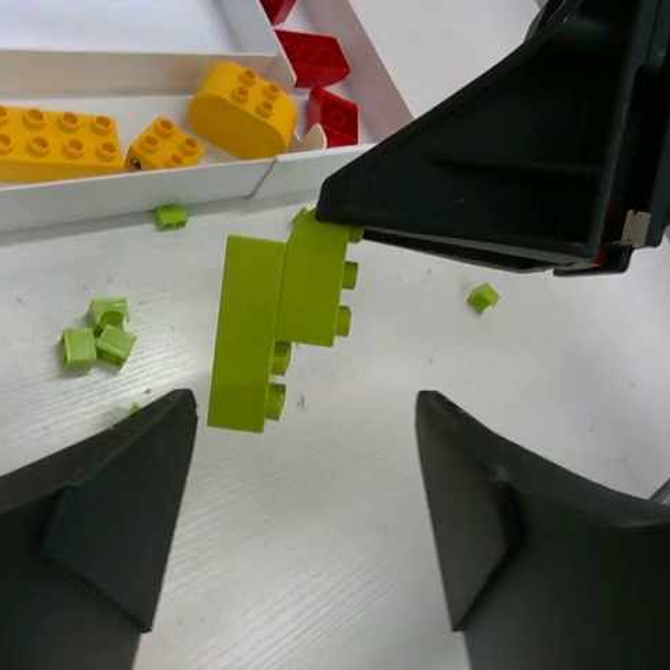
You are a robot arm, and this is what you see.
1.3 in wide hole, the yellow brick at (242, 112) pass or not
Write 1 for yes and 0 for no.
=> 0
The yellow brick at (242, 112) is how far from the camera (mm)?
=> Roughly 317 mm from the viewpoint.
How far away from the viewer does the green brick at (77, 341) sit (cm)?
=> That's 25.1 cm.
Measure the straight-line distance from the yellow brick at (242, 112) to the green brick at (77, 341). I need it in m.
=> Around 0.163 m, point to point.
